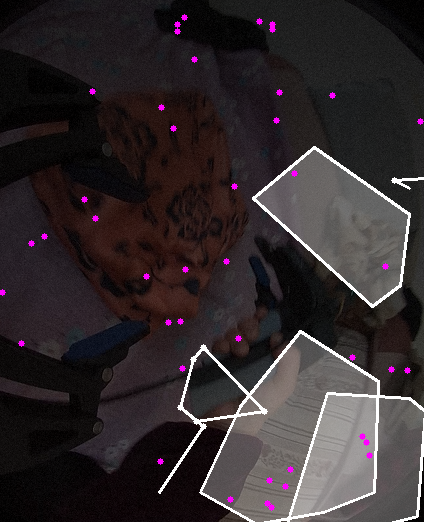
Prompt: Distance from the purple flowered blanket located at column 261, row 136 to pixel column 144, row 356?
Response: About 533 mm.

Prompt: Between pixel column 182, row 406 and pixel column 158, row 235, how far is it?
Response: ~275 mm

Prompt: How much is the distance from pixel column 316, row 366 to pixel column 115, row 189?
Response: About 701 mm apart.

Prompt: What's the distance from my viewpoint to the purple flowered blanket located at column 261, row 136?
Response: 426 mm from the camera.

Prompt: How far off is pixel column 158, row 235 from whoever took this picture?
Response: It's roughly 195 mm from the lens.

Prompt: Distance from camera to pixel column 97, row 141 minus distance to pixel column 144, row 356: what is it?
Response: Roughly -165 mm.

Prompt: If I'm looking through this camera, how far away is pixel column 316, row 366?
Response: Pixel column 316, row 366 sits about 502 mm away.

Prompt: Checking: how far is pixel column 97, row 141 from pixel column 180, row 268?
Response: Close to 158 mm.

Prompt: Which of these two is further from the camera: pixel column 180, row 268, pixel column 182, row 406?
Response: Pixel column 182, row 406 is the farther one.

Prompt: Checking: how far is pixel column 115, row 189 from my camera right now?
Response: Approximately 87 mm.

